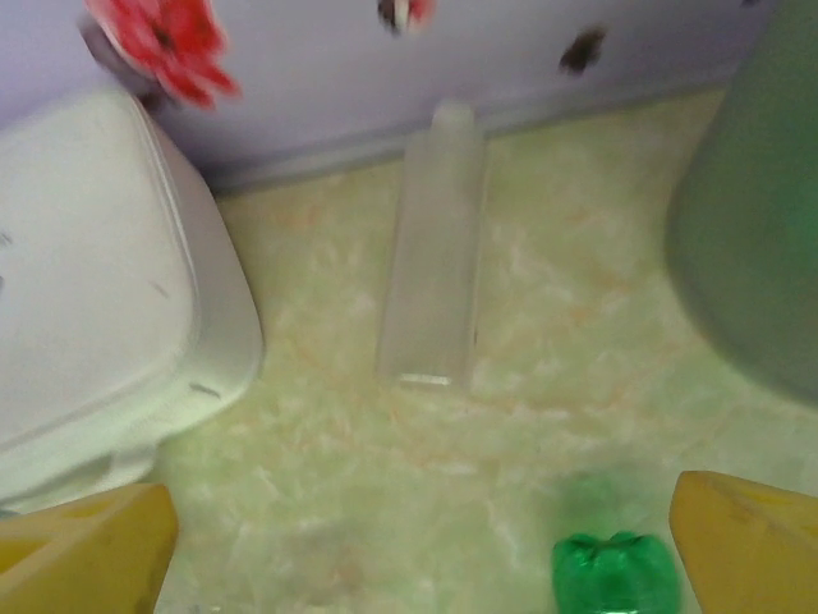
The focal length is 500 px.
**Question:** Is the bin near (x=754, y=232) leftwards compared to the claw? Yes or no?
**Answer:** No.

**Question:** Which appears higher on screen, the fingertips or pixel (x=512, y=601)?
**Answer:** The fingertips.

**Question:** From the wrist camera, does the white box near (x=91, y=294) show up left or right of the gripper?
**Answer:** Left.

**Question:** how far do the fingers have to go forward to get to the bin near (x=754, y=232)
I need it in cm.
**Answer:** 15.9 centimetres.

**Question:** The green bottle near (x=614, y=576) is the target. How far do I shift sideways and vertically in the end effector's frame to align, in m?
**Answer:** Right by 0.095 metres, then down by 0.144 metres.

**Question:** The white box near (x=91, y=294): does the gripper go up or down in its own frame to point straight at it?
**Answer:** Down.

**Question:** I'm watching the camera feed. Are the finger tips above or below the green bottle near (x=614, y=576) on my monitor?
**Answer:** Above.

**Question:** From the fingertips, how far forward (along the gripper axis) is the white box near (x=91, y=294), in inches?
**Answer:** 7.4 inches.

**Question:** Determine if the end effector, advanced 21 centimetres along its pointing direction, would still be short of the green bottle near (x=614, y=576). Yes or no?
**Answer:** No.

